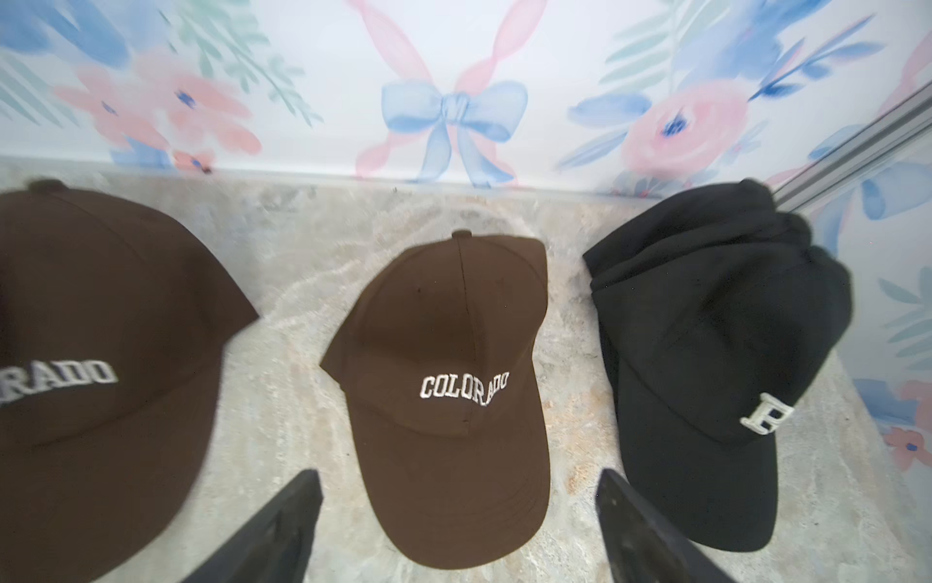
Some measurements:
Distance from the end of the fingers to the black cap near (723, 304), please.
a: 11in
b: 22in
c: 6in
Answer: a
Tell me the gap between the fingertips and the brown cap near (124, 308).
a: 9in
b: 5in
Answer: a
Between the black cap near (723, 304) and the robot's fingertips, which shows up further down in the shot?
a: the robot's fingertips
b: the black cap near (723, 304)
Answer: a
